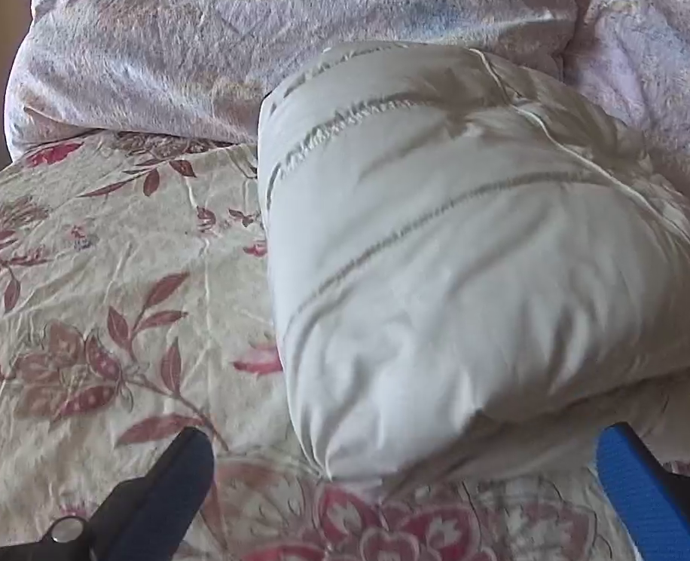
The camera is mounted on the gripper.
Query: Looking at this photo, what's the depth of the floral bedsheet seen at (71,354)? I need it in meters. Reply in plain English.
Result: The camera sees the floral bedsheet seen at (71,354) at a depth of 0.234 m.
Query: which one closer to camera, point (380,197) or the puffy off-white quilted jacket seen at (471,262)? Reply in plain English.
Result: From the camera's viewpoint, the closer of point (380,197) and the puffy off-white quilted jacket seen at (471,262) is the puffy off-white quilted jacket seen at (471,262).
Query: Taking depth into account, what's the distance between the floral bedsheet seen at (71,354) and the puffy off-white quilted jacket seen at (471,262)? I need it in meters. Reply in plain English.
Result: The puffy off-white quilted jacket seen at (471,262) lies at a distance from the floral bedsheet seen at (71,354) of about 0.224 m.
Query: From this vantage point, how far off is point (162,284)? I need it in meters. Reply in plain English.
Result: In this image, the depth of point (162,284) is roughly 0.281 m.
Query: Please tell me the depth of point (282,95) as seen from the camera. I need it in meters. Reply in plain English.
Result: The distance between the lens and point (282,95) is 0.271 m.
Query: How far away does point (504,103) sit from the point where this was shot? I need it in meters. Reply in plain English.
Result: The camera sees point (504,103) at a depth of 0.241 m.
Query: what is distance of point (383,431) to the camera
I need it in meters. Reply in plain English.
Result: The z-distance from the camera to point (383,431) is 0.145 m.
